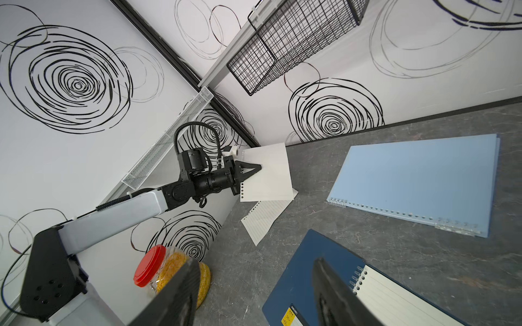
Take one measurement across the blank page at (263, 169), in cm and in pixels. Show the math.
Actual size: about 15.7 cm
Edge pixels: (259, 147), (269, 200)
Size in the image = sqrt((269 - 259)^2 + (200 - 147)^2) = 54 px
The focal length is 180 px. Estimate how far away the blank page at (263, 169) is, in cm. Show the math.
Depth = focal length * actual size / size in the image = 180 * 15.7 / 54 = 52.3 cm
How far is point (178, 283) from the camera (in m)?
0.074
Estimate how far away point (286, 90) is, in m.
0.651
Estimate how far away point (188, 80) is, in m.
0.797
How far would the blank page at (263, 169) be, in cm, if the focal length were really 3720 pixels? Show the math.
Depth = focal length * actual size / size in the image = 3720 * 15.7 / 54 = 1081.6 cm
